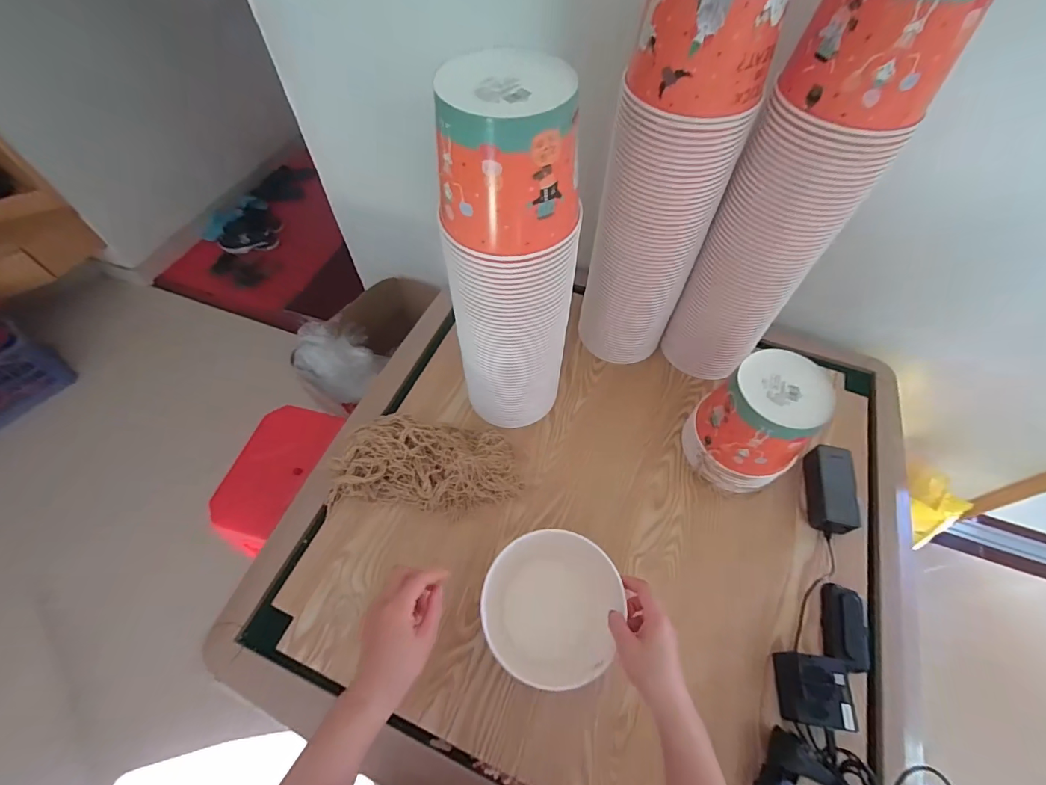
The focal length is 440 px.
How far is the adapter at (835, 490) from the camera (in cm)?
71.5
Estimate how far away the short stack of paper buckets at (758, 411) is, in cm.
68.6
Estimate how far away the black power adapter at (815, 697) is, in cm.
57.0
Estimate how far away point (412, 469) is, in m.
0.69
